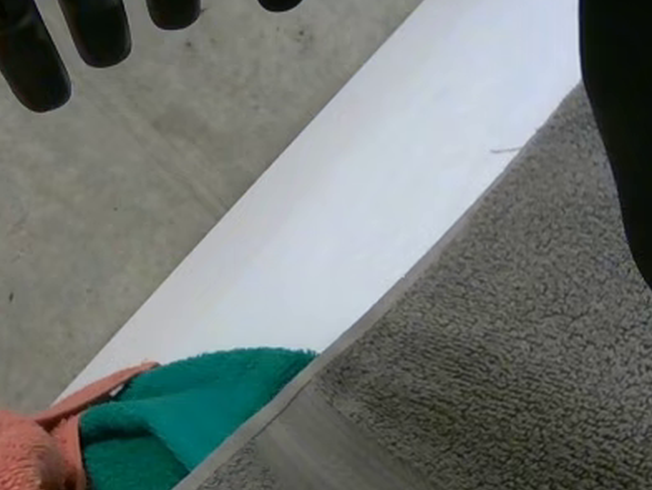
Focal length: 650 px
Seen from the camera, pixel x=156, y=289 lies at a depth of 0.671 metres.
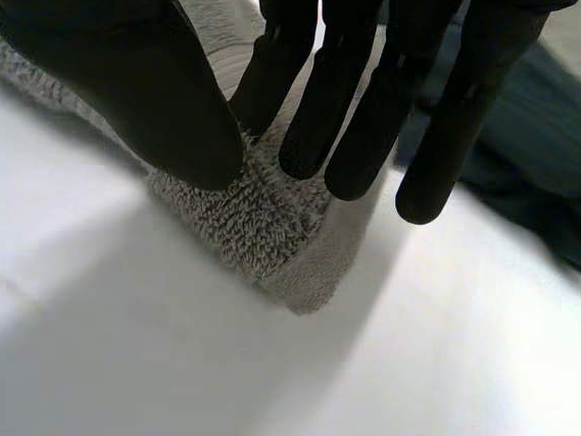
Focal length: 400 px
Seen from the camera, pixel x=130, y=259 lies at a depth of 0.121 metres.
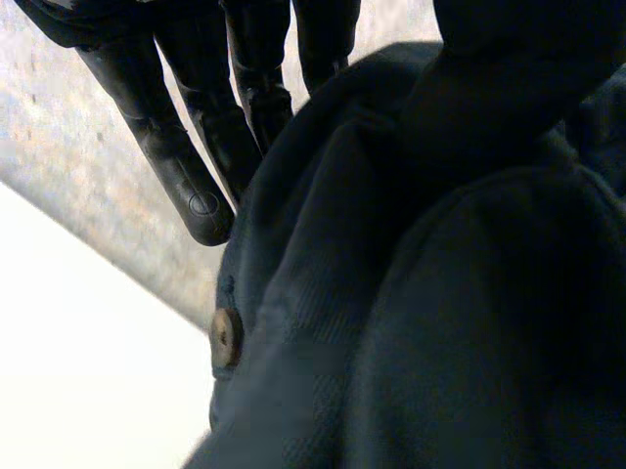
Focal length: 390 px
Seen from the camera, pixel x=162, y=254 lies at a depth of 0.498 metres.
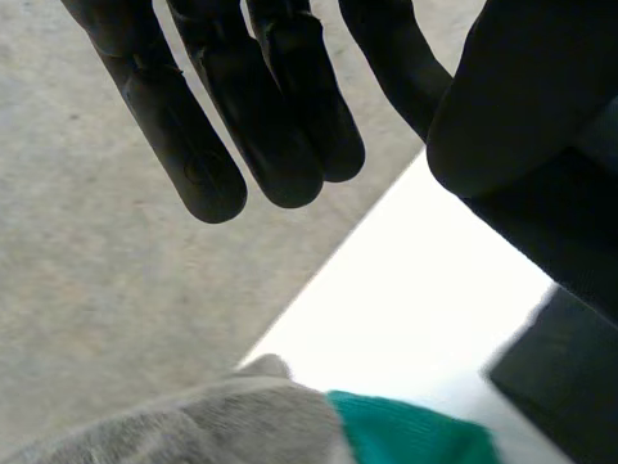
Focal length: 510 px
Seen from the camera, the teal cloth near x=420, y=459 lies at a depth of 0.238 metres.
